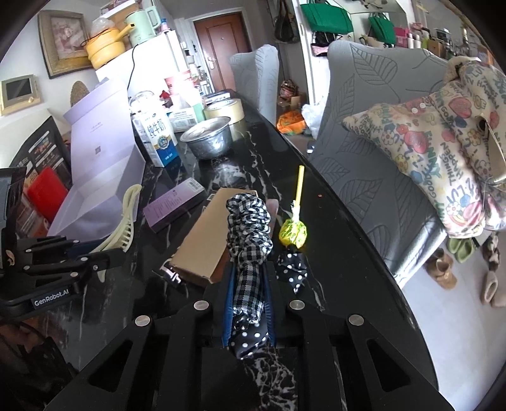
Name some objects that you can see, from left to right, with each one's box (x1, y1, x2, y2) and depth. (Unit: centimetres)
- lavender open box: [48, 80, 145, 241], 36.9 cm
- cream plastic hair clip: [92, 184, 142, 282], 16.9 cm
- purple small box: [143, 178, 207, 232], 24.4 cm
- brown cardboard box: [170, 188, 256, 286], 15.1 cm
- metal bowl: [180, 116, 233, 160], 29.6 cm
- tape roll: [204, 99, 244, 124], 43.3 cm
- gray covered chair: [229, 45, 279, 125], 48.4 cm
- brown cardboard box: [277, 93, 306, 113], 191.5 cm
- yellow wrapped lollipop: [279, 165, 307, 248], 16.7 cm
- gray covered chair: [310, 41, 446, 288], 24.8 cm

